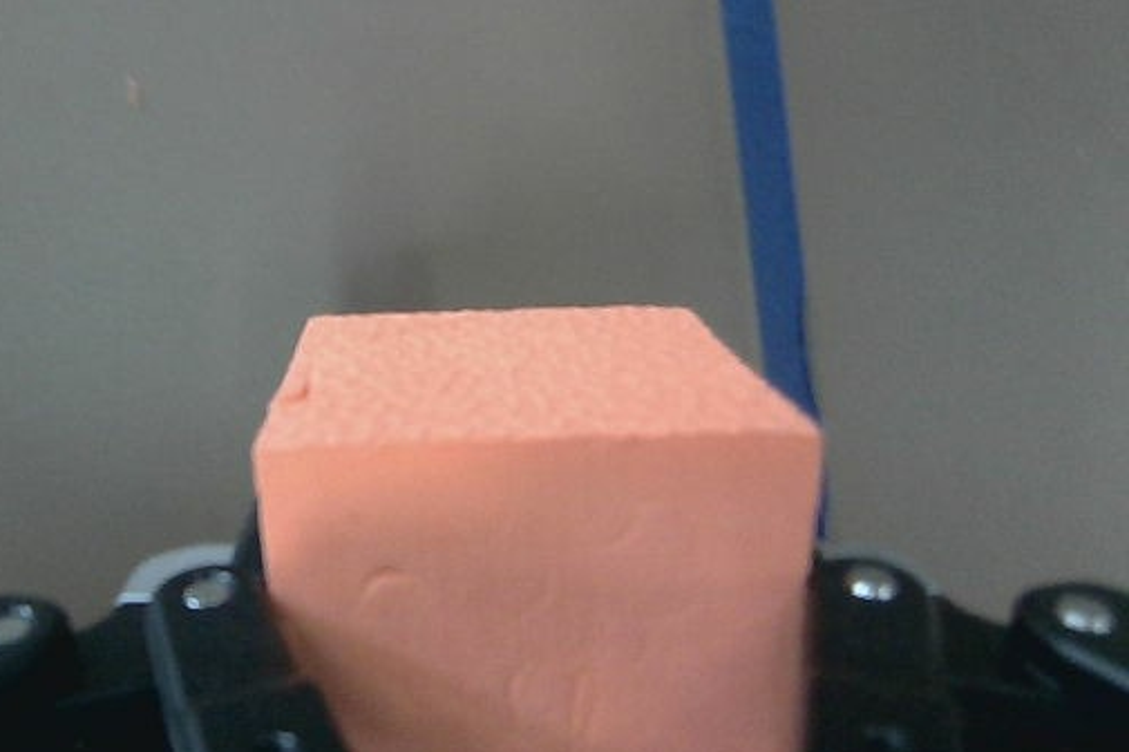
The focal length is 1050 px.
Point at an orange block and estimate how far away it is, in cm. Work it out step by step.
Pixel: (539, 515)
Edges: (264, 544), (810, 544)
Span in the image = 810 - 264 = 546 px
Physical span ≈ 5.6 cm
Depth = focal length × physical span / span in the image = 1050 × 5.6 / 546 = 10.8 cm
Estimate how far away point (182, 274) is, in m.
0.175
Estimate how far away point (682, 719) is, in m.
0.111
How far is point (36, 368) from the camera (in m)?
0.177
